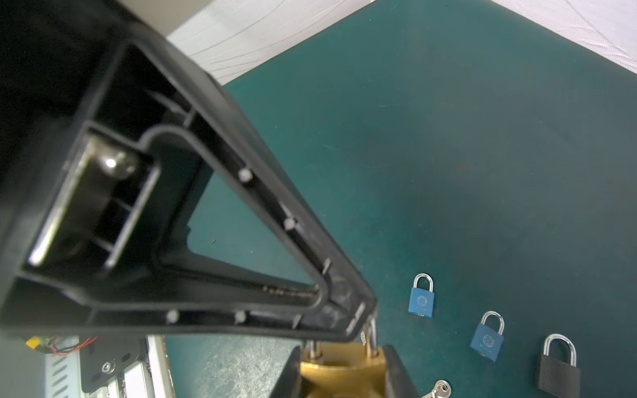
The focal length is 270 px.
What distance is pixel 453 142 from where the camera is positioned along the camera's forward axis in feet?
1.217

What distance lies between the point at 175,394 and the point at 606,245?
0.489 m

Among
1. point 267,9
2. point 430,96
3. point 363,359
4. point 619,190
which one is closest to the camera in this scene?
point 363,359

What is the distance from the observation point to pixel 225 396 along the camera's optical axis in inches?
11.39

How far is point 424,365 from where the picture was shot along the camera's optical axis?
0.256m

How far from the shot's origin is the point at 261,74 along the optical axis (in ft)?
1.798

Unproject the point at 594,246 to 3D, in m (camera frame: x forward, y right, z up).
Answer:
(0.266, 0.300, -0.048)

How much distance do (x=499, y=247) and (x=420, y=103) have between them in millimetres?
237

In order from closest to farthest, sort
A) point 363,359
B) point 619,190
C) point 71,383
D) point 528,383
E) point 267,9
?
1. point 363,359
2. point 528,383
3. point 619,190
4. point 71,383
5. point 267,9

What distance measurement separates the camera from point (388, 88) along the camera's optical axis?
1.480ft

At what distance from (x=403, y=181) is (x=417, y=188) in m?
0.021

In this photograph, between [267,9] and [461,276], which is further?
[267,9]

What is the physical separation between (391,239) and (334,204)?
0.289 feet

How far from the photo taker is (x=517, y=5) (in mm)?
473

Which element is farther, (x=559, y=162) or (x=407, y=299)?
(x=559, y=162)

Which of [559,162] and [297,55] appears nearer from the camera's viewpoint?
[559,162]

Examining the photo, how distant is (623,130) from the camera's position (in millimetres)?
320

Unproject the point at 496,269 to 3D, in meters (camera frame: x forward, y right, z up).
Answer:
(0.281, 0.196, -0.072)

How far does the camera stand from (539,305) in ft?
0.837

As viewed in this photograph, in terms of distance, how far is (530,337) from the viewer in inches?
9.62

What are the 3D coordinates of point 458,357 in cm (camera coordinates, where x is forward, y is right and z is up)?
(25.2, 13.8, -14.6)

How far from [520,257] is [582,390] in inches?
4.69

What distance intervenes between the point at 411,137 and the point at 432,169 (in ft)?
0.200
